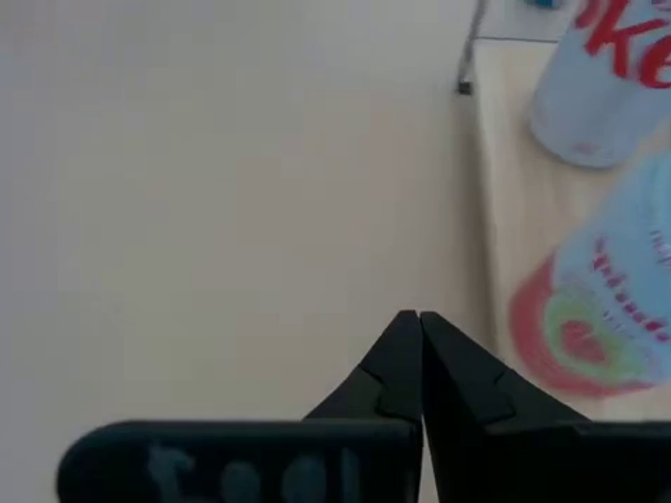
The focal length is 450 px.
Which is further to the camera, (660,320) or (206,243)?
(206,243)

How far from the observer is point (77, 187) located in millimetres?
297

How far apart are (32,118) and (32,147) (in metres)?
0.027

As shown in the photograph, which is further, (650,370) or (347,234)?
(347,234)

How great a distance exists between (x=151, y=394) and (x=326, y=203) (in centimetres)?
14.5

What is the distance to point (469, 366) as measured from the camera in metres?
0.073

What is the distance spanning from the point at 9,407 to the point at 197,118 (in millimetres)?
202

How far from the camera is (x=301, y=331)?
9.66 inches

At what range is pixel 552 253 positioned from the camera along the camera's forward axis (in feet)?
0.595

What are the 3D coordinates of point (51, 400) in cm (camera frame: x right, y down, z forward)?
(-14.0, 7.4, 23.4)

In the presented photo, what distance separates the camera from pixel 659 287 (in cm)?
12.2

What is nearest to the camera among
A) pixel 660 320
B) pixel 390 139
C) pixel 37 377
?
pixel 660 320

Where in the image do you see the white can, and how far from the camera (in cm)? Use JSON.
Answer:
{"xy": [664, 266], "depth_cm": 11.9}

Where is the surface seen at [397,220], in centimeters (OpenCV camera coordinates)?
(4.0, -2.0, 28.2)

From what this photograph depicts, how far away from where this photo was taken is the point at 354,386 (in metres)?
0.068

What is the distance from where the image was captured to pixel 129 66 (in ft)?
1.140

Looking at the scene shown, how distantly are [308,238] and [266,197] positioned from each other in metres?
0.041

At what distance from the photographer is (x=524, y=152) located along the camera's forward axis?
0.836 ft
